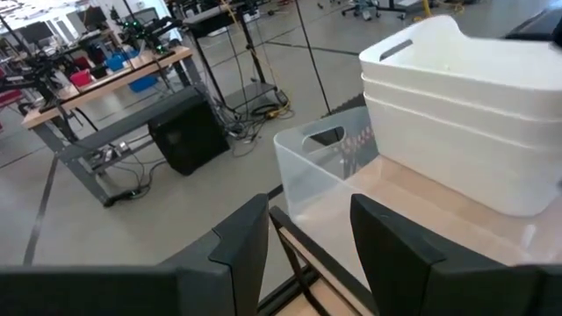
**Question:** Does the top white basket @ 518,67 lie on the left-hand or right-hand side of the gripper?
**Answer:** Right, as far as I can tell.

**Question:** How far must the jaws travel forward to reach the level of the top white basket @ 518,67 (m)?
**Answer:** 0.210 meters ahead.

